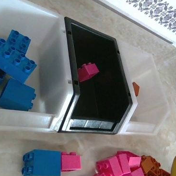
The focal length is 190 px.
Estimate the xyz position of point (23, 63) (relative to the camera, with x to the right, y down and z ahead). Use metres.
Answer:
(-0.090, -0.034, 0.258)

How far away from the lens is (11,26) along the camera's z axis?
29.6cm

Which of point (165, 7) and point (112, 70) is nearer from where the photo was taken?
point (112, 70)

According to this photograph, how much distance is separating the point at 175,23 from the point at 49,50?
24.13 inches

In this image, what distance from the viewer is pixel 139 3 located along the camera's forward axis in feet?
2.06

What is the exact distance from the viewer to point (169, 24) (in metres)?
0.74

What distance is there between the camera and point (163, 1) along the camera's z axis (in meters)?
0.64

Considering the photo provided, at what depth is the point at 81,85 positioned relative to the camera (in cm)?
37.5

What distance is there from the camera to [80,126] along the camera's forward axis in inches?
11.36

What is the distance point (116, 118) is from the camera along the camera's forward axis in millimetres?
332

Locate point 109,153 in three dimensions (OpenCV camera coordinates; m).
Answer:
(0.039, 0.121, 0.348)

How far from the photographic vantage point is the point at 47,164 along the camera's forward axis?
0.766ft

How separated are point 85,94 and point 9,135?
167mm

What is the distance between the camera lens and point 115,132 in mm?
333

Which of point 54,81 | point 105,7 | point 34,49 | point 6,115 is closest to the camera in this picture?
point 6,115

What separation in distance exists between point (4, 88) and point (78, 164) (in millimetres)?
145

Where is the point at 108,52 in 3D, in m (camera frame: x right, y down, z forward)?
(0.039, -0.070, 0.377)

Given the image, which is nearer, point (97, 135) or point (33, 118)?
point (33, 118)

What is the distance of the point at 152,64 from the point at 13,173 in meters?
0.36

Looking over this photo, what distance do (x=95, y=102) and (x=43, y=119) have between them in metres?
0.15

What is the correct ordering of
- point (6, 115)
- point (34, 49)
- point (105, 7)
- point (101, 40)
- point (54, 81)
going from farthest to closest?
point (105, 7) → point (101, 40) → point (34, 49) → point (54, 81) → point (6, 115)

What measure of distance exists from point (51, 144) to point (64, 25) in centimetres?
18.6

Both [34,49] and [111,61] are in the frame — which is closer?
[34,49]
